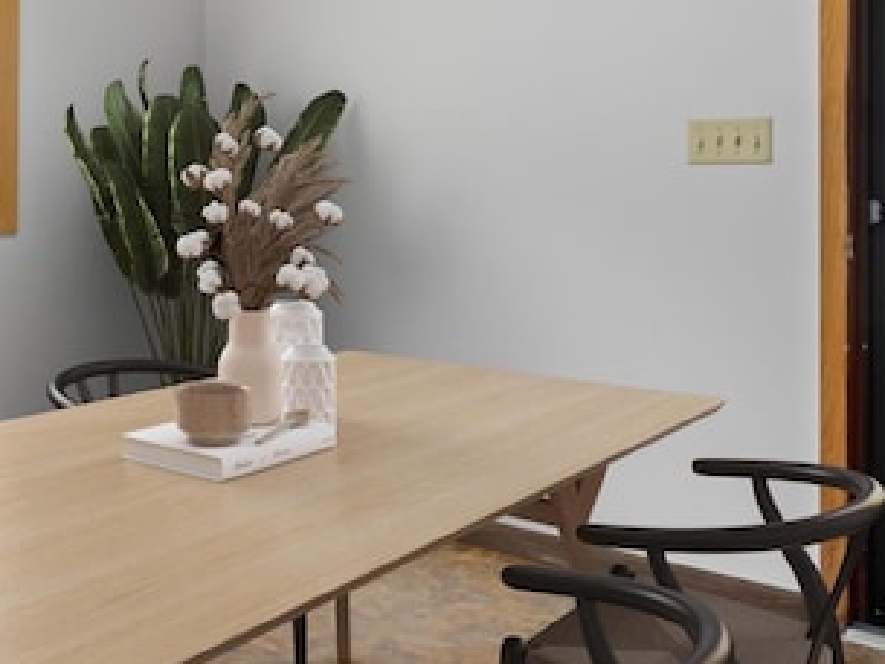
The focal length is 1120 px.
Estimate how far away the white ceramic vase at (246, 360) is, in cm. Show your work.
Opposite edges: (247, 310), (252, 425)
Physical size ≈ 20.2 cm
Apparent size = √((252 − 247)² + (425 − 310)²) = 115 px
Depth = focal length × physical size ÷ apparent size = 1120 × 20.2 ÷ 115 = 196.7 cm
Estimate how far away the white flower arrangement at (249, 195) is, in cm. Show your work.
Opposite edges: (256, 96), (257, 314)
Physical size ≈ 37.8 cm
Apparent size = √((257 − 256)² + (314 − 96)²) = 218 px
Depth = focal length × physical size ÷ apparent size = 1120 × 37.8 ÷ 218 = 194.2 cm
